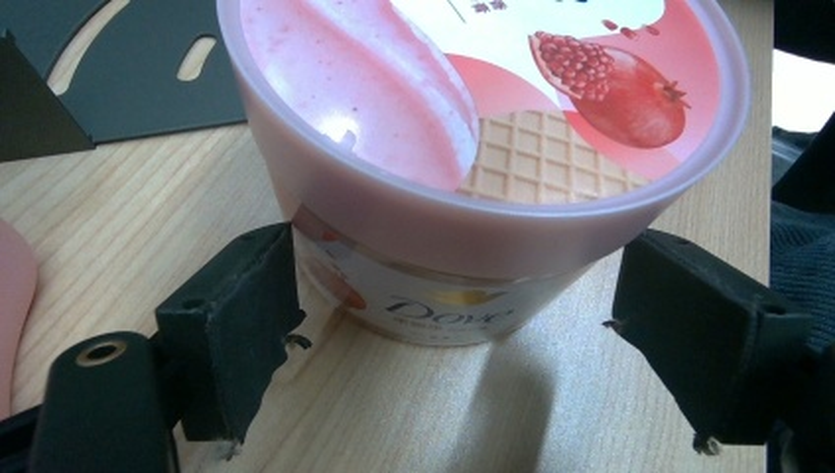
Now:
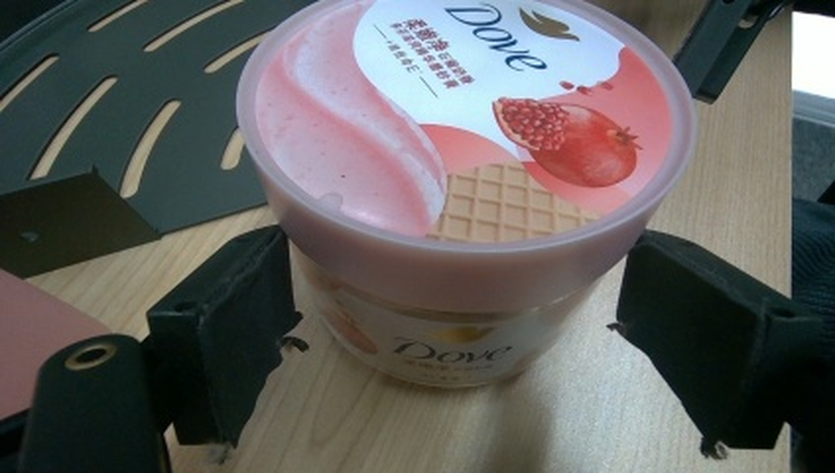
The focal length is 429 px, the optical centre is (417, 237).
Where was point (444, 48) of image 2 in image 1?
out of view
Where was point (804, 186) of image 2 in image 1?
hidden
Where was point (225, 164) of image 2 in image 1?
[182, 74]
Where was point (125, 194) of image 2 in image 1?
[49, 92]
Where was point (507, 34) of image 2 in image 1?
out of view
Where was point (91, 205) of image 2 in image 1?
[0, 86]
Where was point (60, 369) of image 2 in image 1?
on the gripper
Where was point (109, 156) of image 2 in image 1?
[29, 47]
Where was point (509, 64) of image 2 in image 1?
out of view
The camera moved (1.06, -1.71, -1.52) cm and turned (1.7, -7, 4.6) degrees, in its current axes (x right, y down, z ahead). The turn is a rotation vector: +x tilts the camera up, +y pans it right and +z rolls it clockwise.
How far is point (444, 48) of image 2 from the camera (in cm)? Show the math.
Match in image 1: out of view, so can't triangulate
Estimated depth ≈ 8.7 cm
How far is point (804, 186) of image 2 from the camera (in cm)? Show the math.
Match in image 1: hidden, so can't triangulate
Estimated depth ≈ 78.3 cm
